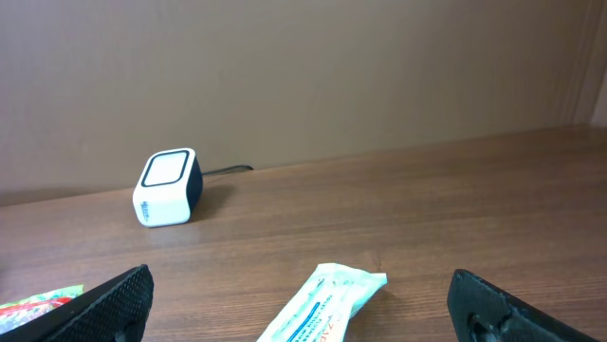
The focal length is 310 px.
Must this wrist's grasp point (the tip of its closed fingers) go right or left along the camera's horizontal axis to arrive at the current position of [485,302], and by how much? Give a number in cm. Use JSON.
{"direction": "right", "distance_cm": 4.6}

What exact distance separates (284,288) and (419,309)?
0.455 ft

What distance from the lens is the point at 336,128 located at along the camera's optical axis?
1.978 ft

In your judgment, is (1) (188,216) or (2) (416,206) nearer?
(2) (416,206)

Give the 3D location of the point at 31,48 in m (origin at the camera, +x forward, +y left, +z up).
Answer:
(0.542, 0.478, 0.214)

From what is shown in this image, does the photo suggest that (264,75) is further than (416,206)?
Yes

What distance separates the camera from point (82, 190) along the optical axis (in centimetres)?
67.4

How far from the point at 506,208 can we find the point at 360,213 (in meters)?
0.189

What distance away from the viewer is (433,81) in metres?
0.560

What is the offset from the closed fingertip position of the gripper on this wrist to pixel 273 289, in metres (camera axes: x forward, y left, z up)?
(0.242, 0.030, -0.096)

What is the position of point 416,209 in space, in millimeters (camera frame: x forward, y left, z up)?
(428, -162, -55)

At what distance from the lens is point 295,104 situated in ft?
1.913

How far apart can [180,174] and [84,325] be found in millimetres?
460

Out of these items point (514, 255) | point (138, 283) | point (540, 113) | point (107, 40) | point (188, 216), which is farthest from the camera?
point (540, 113)

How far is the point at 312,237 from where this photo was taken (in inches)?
16.15

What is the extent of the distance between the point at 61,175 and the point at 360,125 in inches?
25.40

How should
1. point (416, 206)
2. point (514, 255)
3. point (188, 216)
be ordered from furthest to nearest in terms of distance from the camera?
point (188, 216)
point (416, 206)
point (514, 255)

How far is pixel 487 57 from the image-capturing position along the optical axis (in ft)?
1.775

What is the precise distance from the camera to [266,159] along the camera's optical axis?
0.635m

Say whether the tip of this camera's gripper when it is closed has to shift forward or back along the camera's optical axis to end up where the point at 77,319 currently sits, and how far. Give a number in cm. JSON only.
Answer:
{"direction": "back", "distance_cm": 3.1}

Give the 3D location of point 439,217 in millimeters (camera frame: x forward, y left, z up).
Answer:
(405, -183, -62)

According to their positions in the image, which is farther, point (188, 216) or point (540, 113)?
point (540, 113)

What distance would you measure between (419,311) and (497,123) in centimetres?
47.0

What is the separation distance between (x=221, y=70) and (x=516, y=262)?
51.8cm

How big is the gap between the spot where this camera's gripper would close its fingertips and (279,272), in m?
0.280

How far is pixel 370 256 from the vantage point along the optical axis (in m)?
0.358

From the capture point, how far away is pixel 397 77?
558 millimetres
